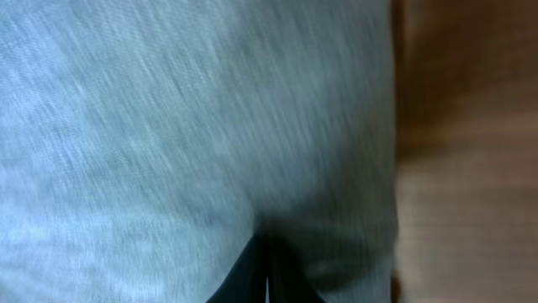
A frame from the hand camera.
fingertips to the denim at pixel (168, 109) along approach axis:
11 millimeters
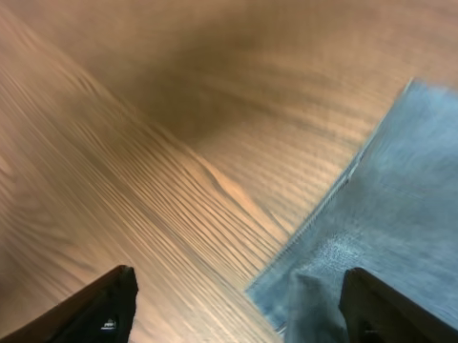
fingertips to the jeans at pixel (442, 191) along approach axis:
123 millimeters
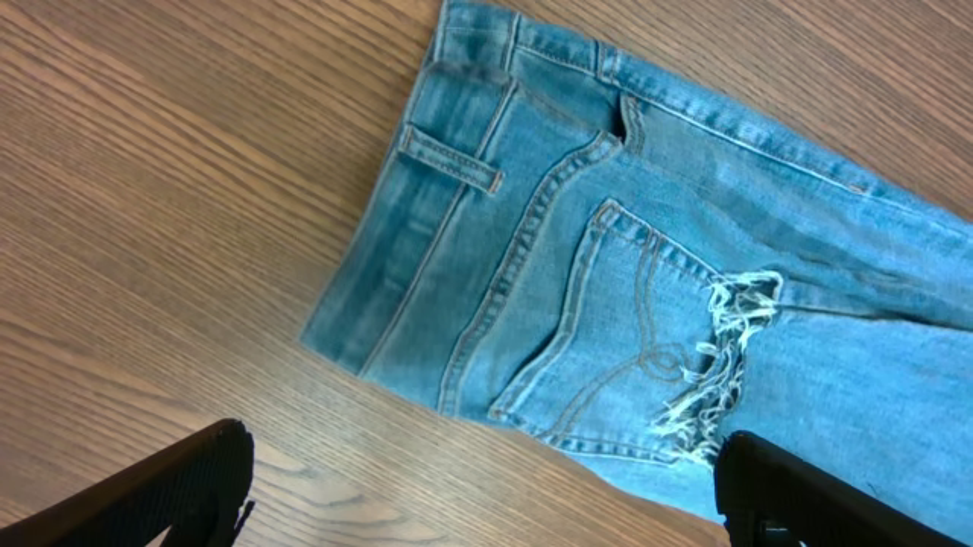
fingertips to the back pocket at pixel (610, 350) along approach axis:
166 millimeters
